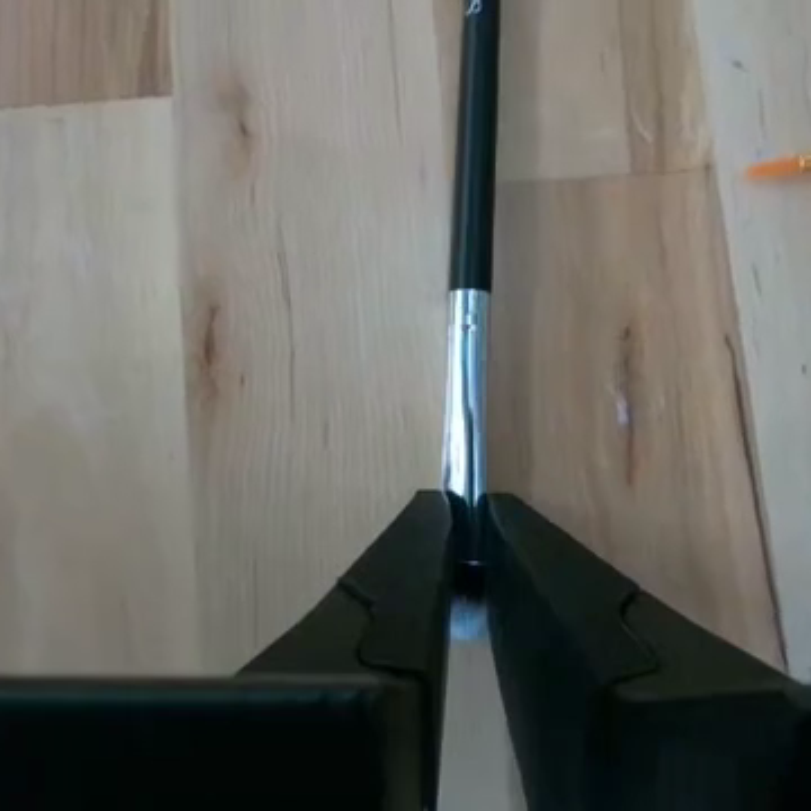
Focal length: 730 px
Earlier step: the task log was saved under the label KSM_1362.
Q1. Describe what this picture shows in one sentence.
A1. A black gripper is around the silver end of a black-handled brush on a light wooden surface, with the tip of an orange object at the right edge.

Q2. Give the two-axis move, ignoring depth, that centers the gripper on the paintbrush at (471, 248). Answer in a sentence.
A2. 0.1cm left and 4.1cm up should do it.

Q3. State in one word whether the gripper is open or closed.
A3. closed

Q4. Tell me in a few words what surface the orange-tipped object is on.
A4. on the wooden surface

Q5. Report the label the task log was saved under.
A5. The task log was saved under the label KSM_1362.

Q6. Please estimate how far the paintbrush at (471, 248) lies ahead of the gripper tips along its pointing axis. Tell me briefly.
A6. Approx. 1.1cm.

